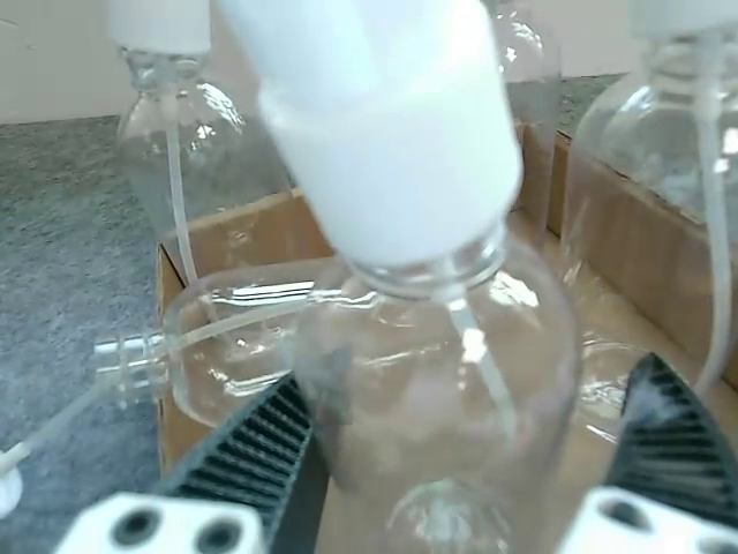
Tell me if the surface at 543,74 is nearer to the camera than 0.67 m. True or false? True.
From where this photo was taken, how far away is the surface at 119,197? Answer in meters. 0.302
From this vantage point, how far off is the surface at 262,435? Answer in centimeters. 9.4
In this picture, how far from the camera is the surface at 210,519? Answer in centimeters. 7.3
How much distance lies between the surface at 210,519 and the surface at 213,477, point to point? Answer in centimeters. 1.2
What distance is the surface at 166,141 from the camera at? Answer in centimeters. 13.8
